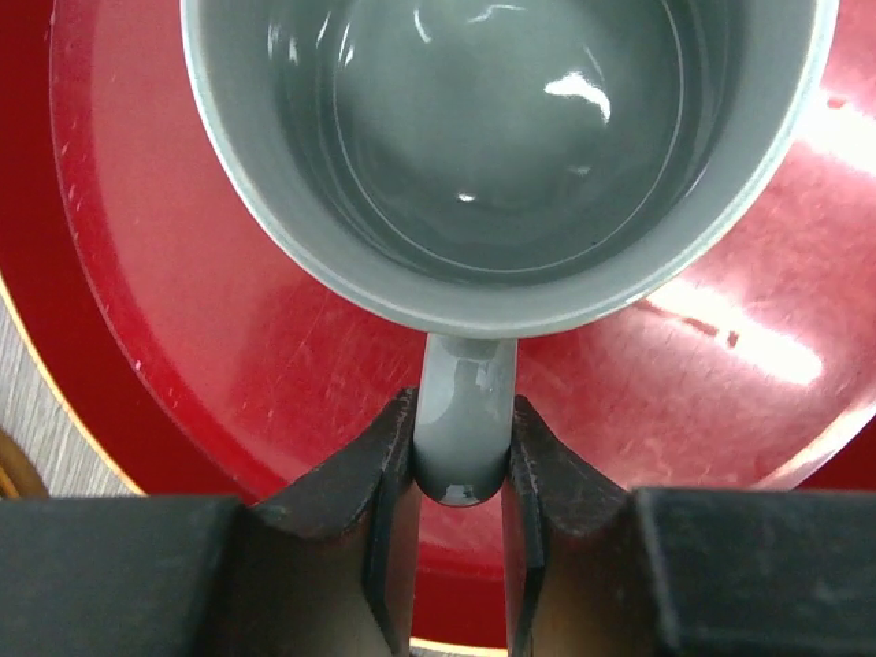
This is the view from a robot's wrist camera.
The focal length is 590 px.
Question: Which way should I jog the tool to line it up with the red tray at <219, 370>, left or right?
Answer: left

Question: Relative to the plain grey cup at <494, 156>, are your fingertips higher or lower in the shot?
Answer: lower

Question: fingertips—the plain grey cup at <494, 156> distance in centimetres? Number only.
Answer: 6.2

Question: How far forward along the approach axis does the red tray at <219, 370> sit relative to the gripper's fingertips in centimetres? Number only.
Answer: 4.1

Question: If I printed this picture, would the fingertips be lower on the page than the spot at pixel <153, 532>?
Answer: no

